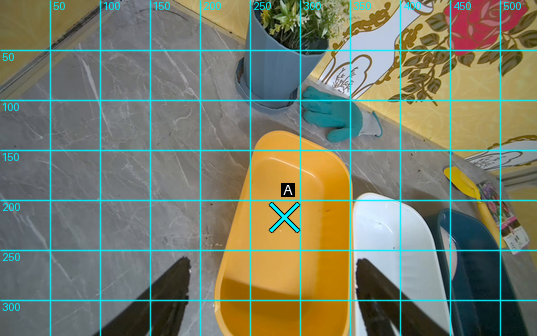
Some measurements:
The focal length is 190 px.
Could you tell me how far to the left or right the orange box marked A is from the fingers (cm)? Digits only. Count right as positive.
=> +2.3
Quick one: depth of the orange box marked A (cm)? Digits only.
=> 30.1
